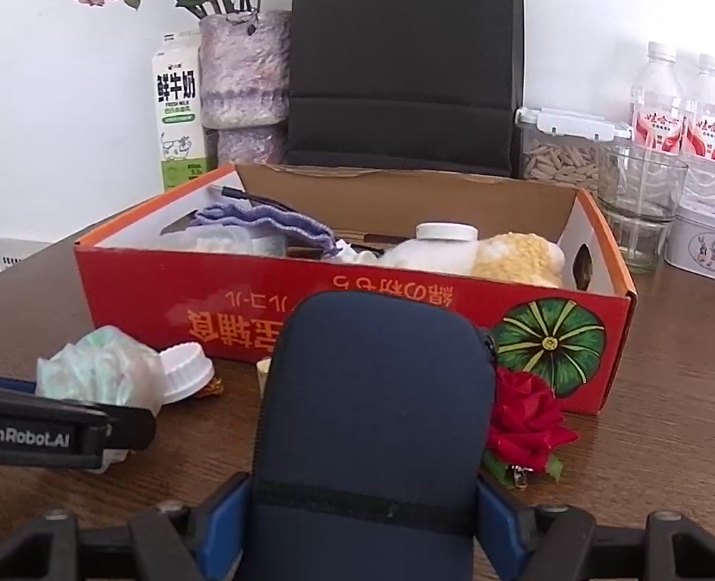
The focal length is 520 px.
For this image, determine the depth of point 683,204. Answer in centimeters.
~44.9 cm
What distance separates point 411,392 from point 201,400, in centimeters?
~18.8 cm
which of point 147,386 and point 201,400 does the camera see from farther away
Point 201,400
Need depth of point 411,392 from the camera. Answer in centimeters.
~11.9 cm
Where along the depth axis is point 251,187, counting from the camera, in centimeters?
~51.0 cm
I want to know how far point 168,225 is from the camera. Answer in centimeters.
~39.9 cm
